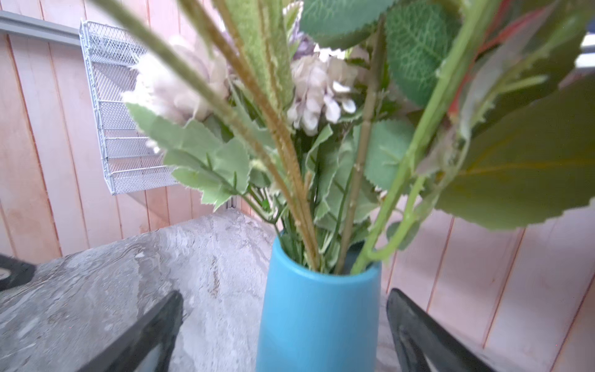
Prompt: Measure how far the vase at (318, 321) is from the gripper's fingertips. (in cm)
Response: Roughly 3.3 cm.

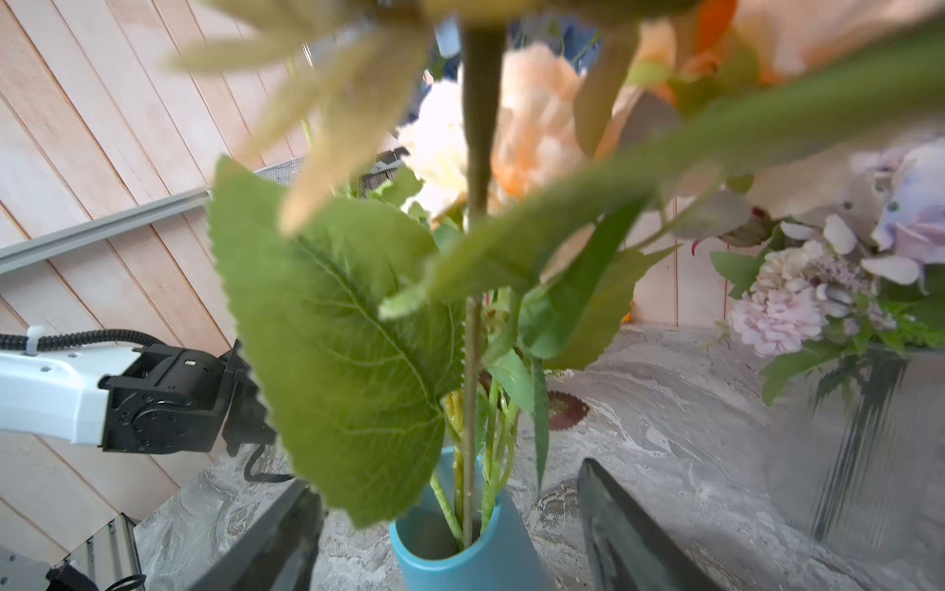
Prompt: Measure how far the teal vase at (460, 563) is from the gripper's fingertips. (in cm)
Response: Roughly 10.2 cm.

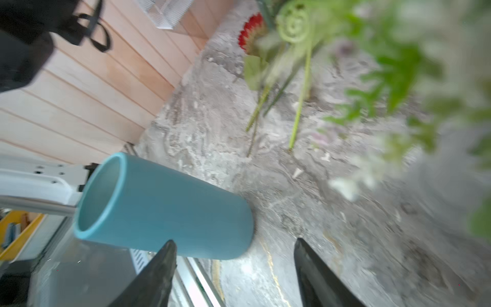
Prompt: Measure how far the teal vase is from the gripper's fingertips. (in cm)
Response: Roughly 8.8 cm.

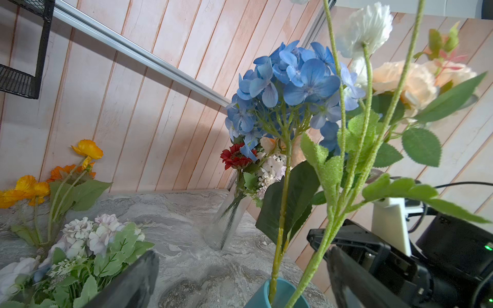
Prompt: Measure how far the red bloom is from the gripper's fingertips. (in cm)
Response: Roughly 32.5 cm.

